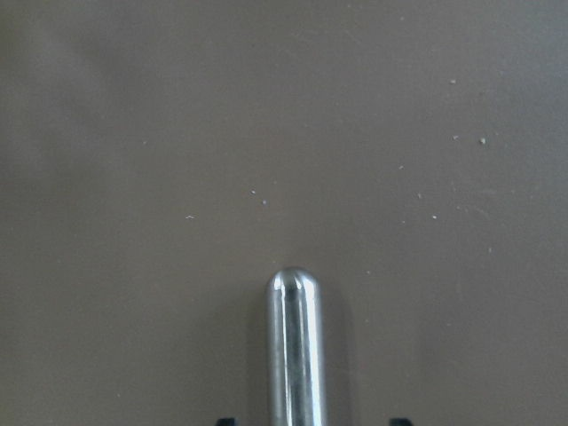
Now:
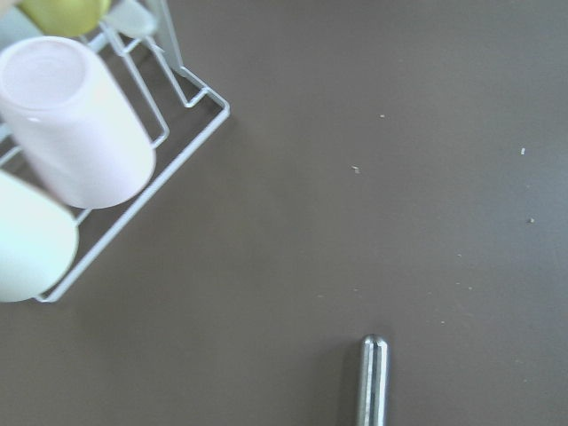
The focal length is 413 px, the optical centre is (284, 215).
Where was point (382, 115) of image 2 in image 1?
out of view
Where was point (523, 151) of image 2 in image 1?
out of view
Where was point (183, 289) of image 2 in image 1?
out of view
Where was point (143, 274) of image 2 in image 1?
out of view
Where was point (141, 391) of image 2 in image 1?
out of view
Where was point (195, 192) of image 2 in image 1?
out of view
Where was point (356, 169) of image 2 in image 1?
out of view
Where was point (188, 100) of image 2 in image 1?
out of view
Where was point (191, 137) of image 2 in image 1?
out of view
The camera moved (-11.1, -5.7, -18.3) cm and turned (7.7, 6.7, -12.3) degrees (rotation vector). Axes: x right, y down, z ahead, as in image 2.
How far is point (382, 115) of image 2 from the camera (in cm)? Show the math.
In image 1: out of view, so can't triangulate
Depth by eye ≈ 41.1 cm
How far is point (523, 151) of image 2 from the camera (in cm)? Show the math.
In image 1: out of view, so can't triangulate
Depth by eye ≈ 41.9 cm
